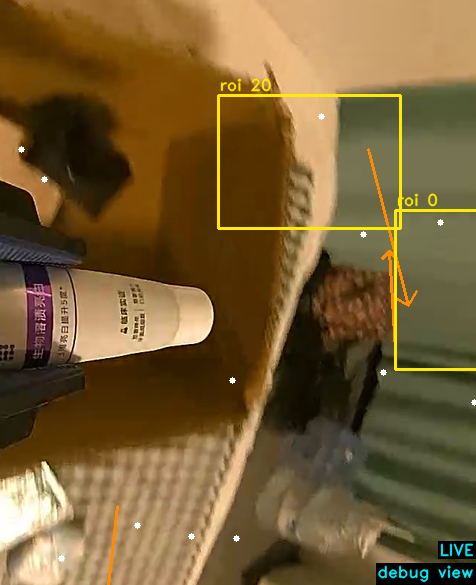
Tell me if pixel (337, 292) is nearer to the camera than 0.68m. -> no
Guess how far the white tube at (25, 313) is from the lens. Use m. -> The distance from the camera to the white tube at (25, 313) comes out to 0.101m.
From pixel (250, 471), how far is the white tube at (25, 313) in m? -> The real-world distance between pixel (250, 471) and the white tube at (25, 313) is approximately 1.500m.
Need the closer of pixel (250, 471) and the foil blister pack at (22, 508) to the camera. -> The nearer to the camera, of pixel (250, 471) and the foil blister pack at (22, 508), is the foil blister pack at (22, 508).
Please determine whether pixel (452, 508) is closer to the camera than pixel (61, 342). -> no
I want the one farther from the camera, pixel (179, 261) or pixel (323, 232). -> Between pixel (323, 232) and pixel (179, 261), the one that lies farther from the camera is pixel (323, 232).
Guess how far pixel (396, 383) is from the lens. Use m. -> Measured from the camera, pixel (396, 383) is 1.931m away.
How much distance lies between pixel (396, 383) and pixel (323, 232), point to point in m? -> The estimated distance from pixel (323, 232) to pixel (396, 383) is 1.596m.
